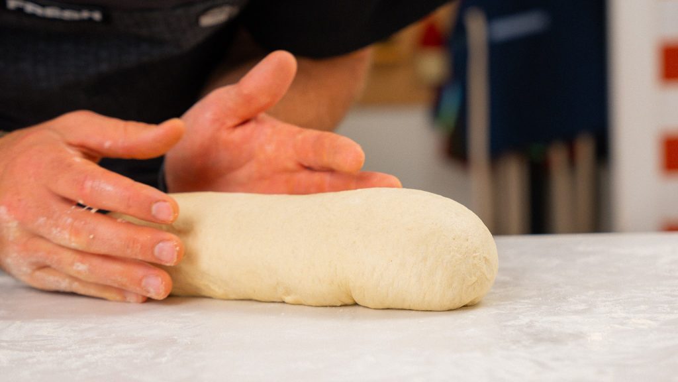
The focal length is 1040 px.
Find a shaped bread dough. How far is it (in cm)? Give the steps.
Location: (334, 248)
Edge pixels: (128, 218), (497, 259)
Span in pixels = √((497 - 128)² + (259 - 218)²) = 371 px
True span ≈ 25.0 cm
Distance from the camera = focal length · true span / span in pixels = 1040 · 25.0 / 371 = 70.1 cm
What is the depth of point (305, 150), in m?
0.791
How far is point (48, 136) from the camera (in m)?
0.781
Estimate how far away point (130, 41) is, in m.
0.952
